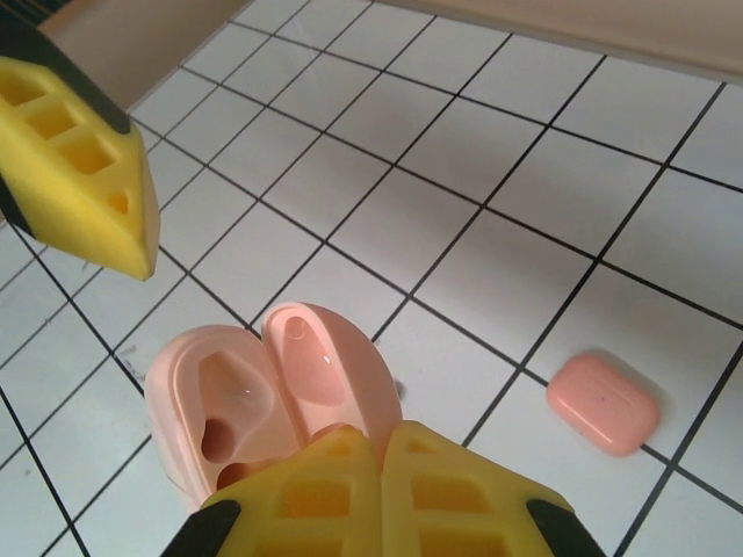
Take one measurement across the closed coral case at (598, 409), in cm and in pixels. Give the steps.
Real size ≈ 4.4 cm
Edges: (580, 432), (627, 376)
Size in pixels = √((627 - 580)² + (432 - 376)²) = 73 px
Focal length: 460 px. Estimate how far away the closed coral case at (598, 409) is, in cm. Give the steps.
Distance = focal length · real size / size in pixels = 460 · 4.4 / 73 = 27.7 cm
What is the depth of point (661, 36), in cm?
40.8
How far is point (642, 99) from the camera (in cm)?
38.9
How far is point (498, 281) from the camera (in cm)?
34.8
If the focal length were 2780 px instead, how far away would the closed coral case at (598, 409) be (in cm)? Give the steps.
Distance = focal length · real size / size in pixels = 2780 · 4.4 / 73 = 167.6 cm
